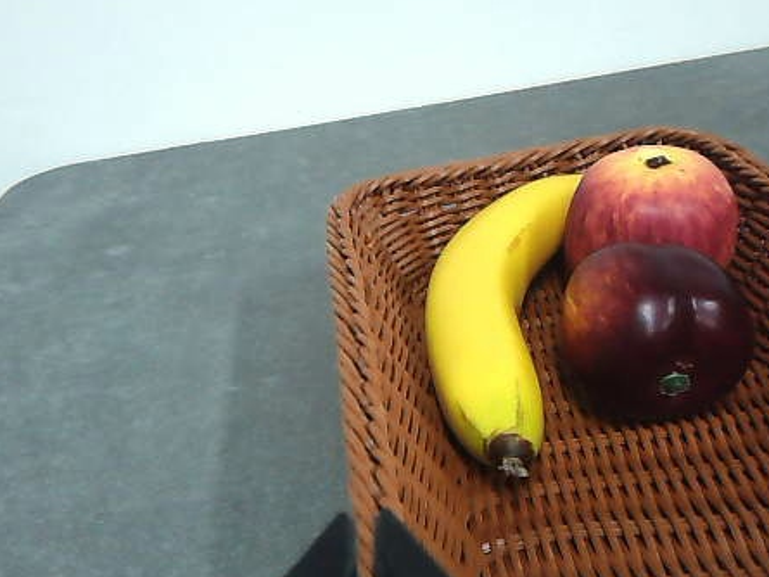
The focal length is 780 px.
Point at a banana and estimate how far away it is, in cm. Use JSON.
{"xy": [481, 363], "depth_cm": 27.4}
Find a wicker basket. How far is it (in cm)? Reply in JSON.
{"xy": [716, 548], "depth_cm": 24.7}
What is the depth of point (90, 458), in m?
0.342
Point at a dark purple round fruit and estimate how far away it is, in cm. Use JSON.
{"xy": [657, 320], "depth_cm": 26.8}
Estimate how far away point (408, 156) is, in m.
0.604
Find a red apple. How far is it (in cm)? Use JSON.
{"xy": [657, 194], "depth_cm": 31.2}
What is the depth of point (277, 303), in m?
0.434
